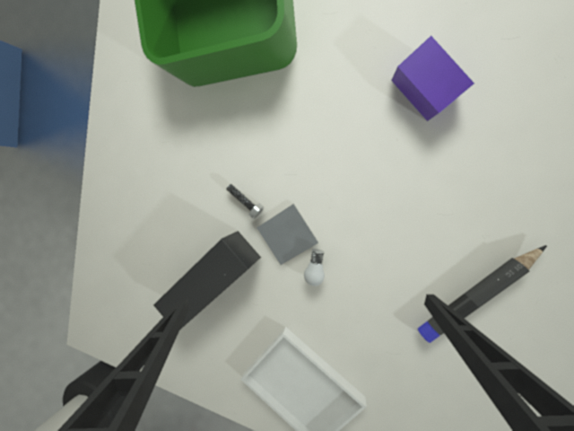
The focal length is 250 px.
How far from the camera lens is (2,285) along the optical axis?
1349 millimetres

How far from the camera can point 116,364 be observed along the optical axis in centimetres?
38.0

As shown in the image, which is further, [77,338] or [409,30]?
[77,338]

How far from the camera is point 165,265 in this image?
338 millimetres

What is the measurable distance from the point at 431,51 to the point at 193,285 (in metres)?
0.318

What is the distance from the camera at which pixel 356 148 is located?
0.876 ft

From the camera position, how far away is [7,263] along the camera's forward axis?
1.319 m

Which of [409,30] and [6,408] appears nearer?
[409,30]

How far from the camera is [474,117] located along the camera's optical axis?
0.240m

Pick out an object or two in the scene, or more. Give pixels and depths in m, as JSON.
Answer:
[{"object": "bolt", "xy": [246, 201], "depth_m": 0.287}, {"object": "tile", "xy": [287, 234], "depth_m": 0.291}, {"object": "marker", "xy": [485, 290], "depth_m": 0.243}, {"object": "bulb", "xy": [315, 268], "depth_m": 0.273}, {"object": "bin", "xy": [213, 27], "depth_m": 0.280}, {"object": "block", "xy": [210, 276], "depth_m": 0.274}]

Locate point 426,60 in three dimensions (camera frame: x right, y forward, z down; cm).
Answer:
(11.8, 21.5, -13.1)

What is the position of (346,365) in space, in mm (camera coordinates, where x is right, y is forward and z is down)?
(71, 301, 177)

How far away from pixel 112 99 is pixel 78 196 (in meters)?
1.114

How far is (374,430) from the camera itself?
30.4cm

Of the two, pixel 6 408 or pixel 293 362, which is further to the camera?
pixel 6 408

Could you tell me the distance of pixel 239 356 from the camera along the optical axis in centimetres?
33.1

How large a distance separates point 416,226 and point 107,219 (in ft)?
1.282

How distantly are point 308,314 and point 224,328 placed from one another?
114 mm
